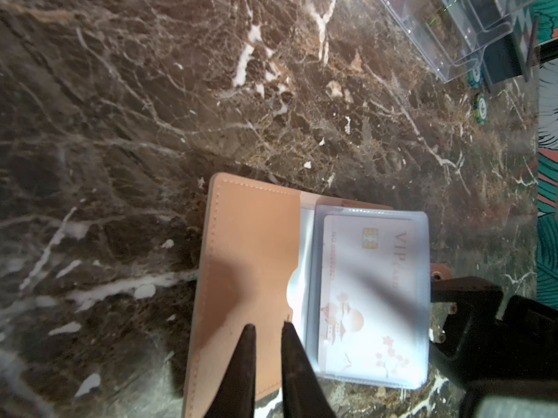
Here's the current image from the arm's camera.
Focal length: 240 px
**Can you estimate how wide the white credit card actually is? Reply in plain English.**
It measures about 2 in.

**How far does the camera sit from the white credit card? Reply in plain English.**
It's 5 in away.

